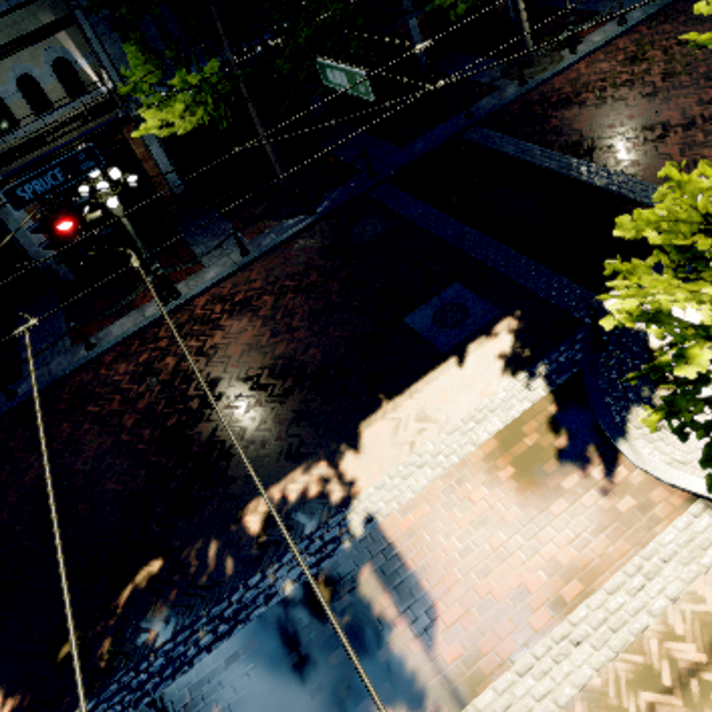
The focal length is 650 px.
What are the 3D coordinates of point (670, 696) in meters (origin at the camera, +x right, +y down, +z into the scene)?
(3.22, 3.39, 7.43)

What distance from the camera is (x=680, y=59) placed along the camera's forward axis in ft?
52.7

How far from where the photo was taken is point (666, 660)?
301 inches

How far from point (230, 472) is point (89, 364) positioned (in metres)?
5.79

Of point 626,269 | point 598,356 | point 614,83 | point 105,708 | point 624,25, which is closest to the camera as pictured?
point 626,269

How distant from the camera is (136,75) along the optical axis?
13.9m

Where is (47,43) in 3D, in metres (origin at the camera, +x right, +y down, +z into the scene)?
(-7.96, -8.06, 15.27)

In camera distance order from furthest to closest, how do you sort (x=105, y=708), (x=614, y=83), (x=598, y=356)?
(x=614, y=83), (x=598, y=356), (x=105, y=708)

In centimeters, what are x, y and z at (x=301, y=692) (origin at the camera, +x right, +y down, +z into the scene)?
(-68, 398, 869)

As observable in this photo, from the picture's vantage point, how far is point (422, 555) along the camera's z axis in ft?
30.6

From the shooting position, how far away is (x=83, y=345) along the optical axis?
15.6m

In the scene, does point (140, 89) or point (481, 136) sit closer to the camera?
point (140, 89)

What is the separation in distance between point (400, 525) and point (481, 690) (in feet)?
7.53

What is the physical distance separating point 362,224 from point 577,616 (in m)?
9.89

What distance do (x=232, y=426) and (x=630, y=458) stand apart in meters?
6.70

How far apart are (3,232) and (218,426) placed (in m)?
9.68

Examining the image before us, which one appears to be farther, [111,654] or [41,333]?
[41,333]

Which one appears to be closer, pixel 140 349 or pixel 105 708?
pixel 105 708

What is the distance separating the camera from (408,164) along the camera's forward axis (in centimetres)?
1666

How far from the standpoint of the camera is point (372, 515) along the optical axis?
10.00 metres

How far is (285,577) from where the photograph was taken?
32.1 ft

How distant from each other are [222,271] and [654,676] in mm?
11828

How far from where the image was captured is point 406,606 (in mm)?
8950
